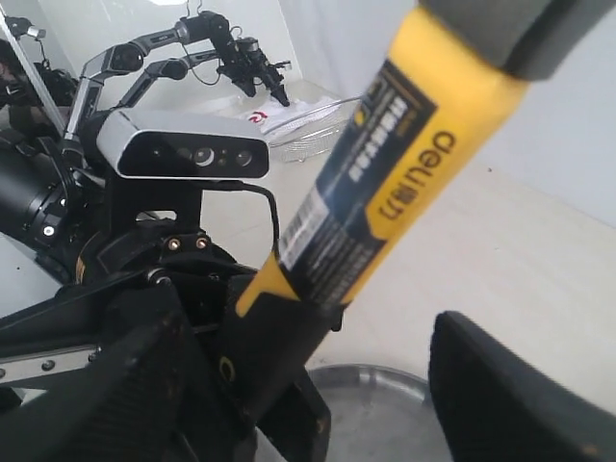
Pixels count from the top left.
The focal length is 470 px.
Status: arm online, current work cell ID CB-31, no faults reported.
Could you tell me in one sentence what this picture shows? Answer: A black robot gripper holds a yellow and black object marked deli near a round, clear dish, with another robot arm and a wire basket in the background.
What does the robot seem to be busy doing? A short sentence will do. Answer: It seems to be holding or moving a yellow and black deli-branded object over the table.
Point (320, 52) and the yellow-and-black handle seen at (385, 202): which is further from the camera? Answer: point (320, 52)
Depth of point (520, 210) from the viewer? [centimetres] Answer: 59.6 cm
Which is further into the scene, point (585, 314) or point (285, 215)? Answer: point (285, 215)
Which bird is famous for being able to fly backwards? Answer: The hummingbird
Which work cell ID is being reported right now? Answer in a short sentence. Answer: The work cell ID is CB-31.
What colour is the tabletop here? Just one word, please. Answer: White
